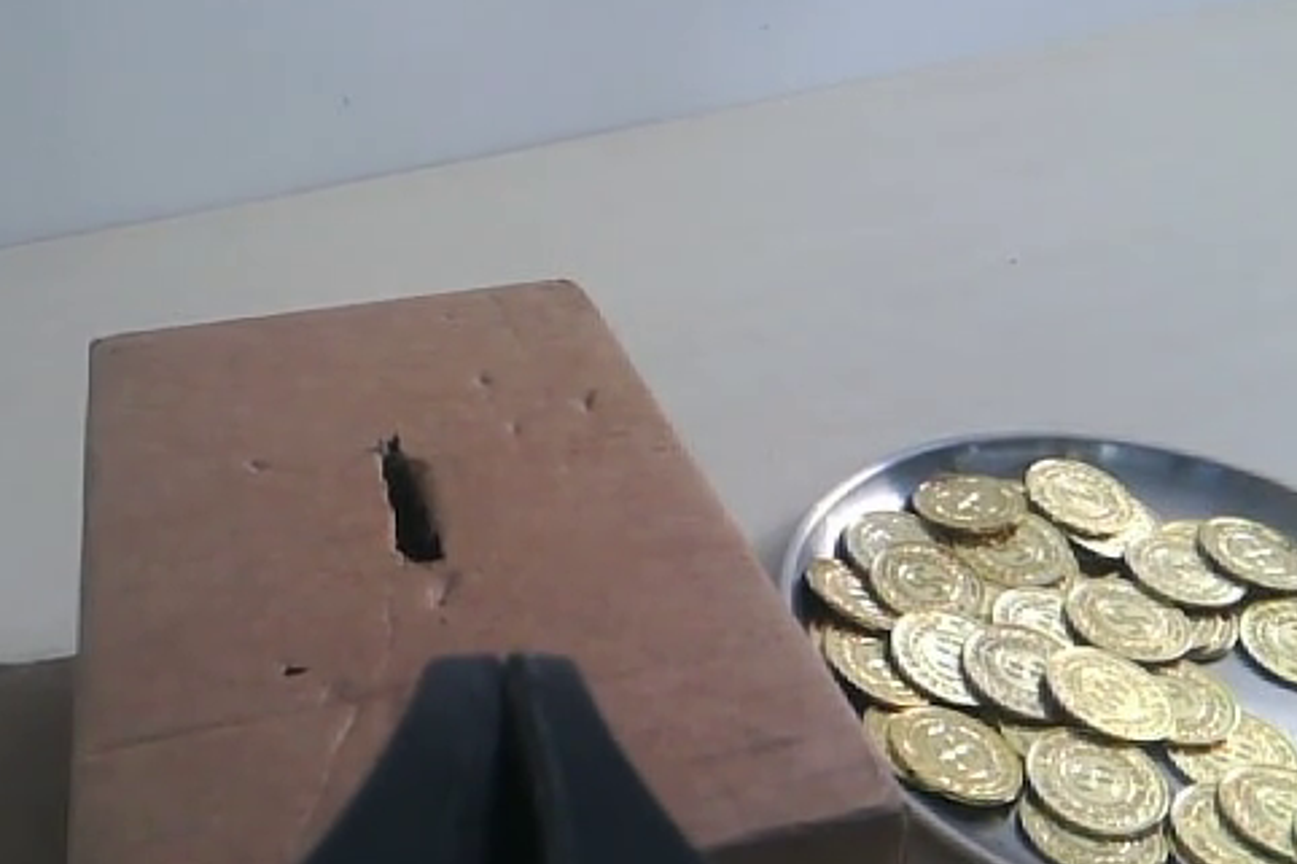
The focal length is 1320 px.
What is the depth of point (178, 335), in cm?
34.5
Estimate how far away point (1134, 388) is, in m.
0.508
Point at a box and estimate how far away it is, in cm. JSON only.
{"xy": [585, 515], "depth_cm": 27.8}
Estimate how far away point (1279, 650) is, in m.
0.386
